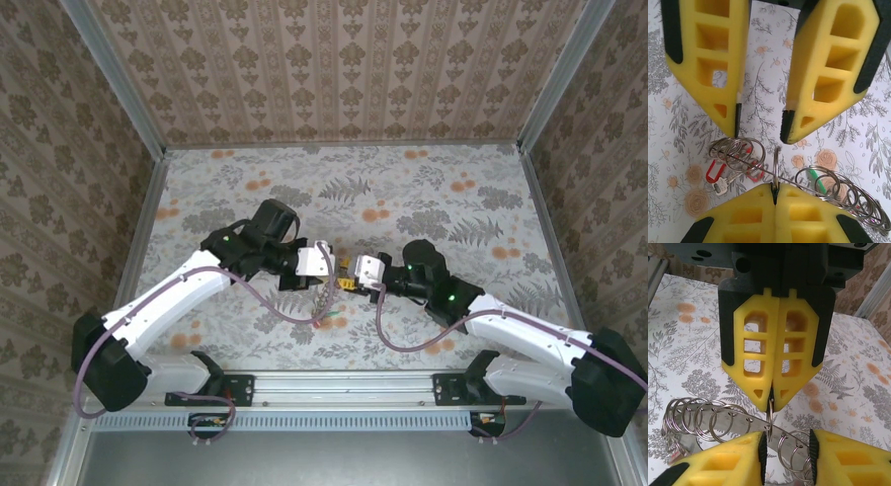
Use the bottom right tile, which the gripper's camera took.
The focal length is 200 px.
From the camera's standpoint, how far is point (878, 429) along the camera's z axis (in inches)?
14.82

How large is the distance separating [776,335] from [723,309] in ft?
0.086

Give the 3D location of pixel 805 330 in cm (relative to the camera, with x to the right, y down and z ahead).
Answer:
(1.8, -1.6, 9.6)

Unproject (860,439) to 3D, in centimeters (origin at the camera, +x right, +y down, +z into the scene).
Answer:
(16.6, 13.8, 34.7)

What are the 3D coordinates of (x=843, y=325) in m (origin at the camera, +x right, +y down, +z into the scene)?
(0.249, -0.133, 0.648)

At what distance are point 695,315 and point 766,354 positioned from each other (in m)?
0.405

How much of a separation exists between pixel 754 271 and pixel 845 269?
0.054 meters

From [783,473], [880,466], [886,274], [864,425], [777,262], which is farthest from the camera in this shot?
[886,274]

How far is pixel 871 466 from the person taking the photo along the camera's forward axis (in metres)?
0.059

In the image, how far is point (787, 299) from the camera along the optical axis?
88mm

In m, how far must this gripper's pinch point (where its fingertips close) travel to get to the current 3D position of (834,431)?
0.285

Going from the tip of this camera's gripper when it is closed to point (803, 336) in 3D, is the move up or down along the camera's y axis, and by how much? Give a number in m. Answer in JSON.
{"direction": "up", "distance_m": 0.049}

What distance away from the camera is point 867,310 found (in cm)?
78.9

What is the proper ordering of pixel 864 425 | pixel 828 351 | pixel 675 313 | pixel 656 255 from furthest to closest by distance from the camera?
pixel 656 255 > pixel 828 351 > pixel 675 313 > pixel 864 425

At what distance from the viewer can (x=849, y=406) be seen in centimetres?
39.7

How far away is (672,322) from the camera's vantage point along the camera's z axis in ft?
1.366

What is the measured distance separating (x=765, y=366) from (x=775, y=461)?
0.746ft

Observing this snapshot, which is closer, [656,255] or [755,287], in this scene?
[755,287]

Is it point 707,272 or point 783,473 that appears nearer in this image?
point 783,473

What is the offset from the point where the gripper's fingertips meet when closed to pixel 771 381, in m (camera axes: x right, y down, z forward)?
(-0.008, -0.027, 0.010)

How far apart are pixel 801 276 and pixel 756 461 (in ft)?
0.250

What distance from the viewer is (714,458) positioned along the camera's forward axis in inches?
2.80

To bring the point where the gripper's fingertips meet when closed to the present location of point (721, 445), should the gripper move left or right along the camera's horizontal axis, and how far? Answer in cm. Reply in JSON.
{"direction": "left", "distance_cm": 2.8}

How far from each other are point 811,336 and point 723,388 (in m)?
0.270

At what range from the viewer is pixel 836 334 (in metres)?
0.586

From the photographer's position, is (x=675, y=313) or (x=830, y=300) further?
(x=675, y=313)

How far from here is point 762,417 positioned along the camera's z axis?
0.325 m
